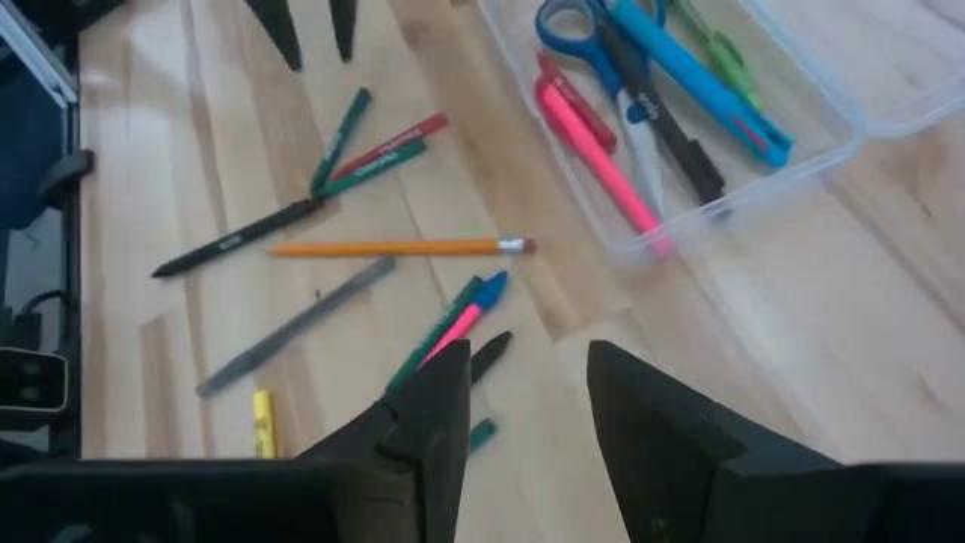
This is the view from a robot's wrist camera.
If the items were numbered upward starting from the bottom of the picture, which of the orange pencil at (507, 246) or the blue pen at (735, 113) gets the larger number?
the blue pen
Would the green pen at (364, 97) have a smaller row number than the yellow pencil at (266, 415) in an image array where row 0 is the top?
yes
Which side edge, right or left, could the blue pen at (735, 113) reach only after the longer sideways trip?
left
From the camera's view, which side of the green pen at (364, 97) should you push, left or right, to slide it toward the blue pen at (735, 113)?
left
